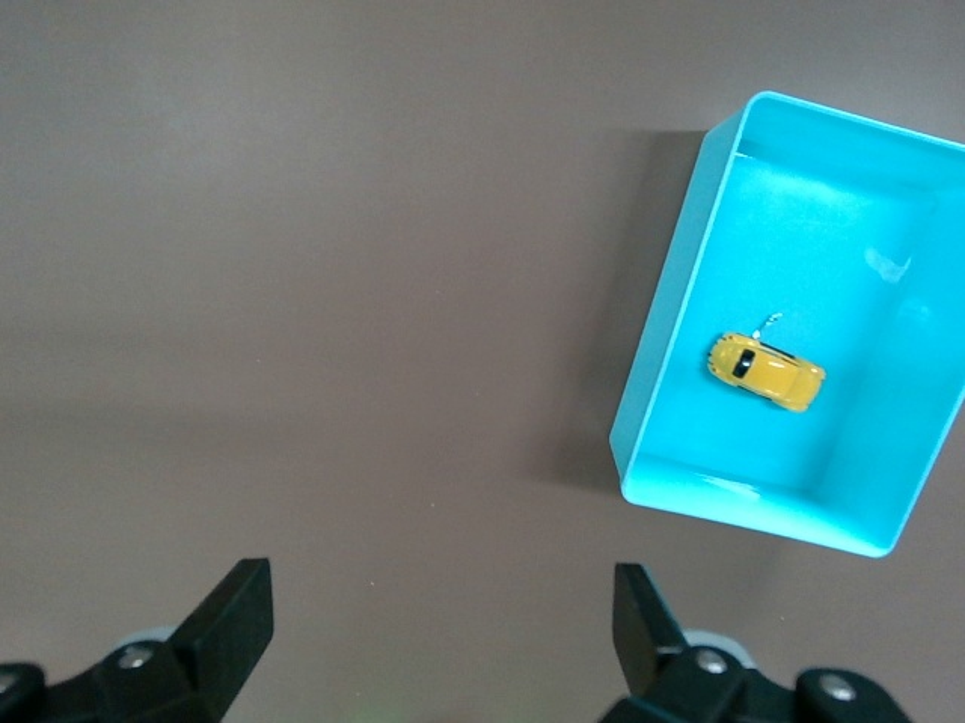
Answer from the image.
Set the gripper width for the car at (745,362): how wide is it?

4.3 cm

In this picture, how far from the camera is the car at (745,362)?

51.6 cm

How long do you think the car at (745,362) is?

10.3 cm

